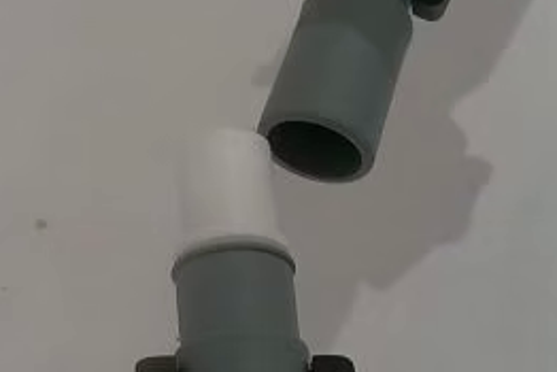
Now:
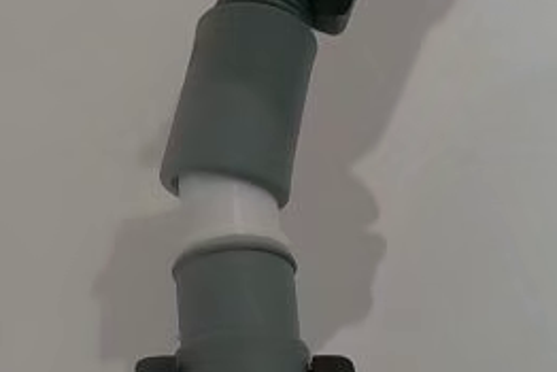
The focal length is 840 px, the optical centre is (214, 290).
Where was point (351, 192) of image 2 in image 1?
[467, 168]
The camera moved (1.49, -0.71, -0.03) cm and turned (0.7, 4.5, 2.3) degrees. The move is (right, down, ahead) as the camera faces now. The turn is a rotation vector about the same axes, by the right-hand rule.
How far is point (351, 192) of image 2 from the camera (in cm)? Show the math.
In image 1: (467, 168)
Lens distortion: small
With the camera's turn undone = (467, 168) rotated by (-0.7, -4.5, -2.3) degrees = (391, 172)
Shift in x = 391 − 351 = 40 px
Pixels from centre = 391 − 214 = 177 px
Depth = (focal length × move right − pixels from centre × move ahead) / shift = (840 × 1.49 − 177 × (-0.03)) / 40 = (1251.6 − (-5.31)) / 40 = 1256.91 / 40 = 31.4 cm
